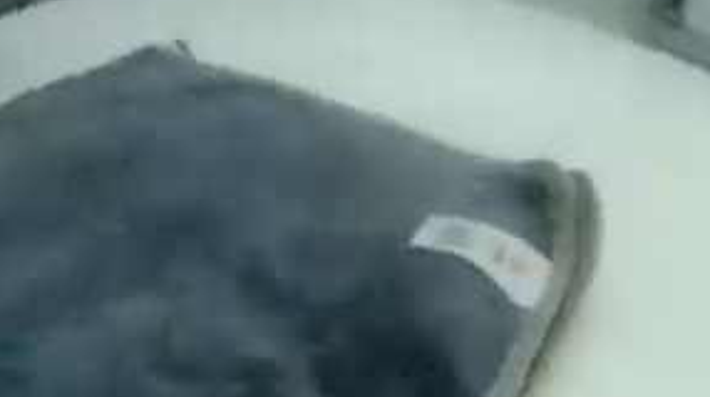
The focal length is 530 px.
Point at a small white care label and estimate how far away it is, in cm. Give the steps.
Pixel: (485, 256)
Edge pixels: (427, 219), (546, 287)
Span in the image = √((546 − 427)² + (287 − 219)²) = 137 px
Real span ≈ 5.4 cm
Distance from the camera = focal length × real span / span in the image = 530 × 5.4 / 137 = 20.9 cm
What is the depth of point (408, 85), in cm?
39.8
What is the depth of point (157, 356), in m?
0.13
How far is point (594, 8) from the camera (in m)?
2.33
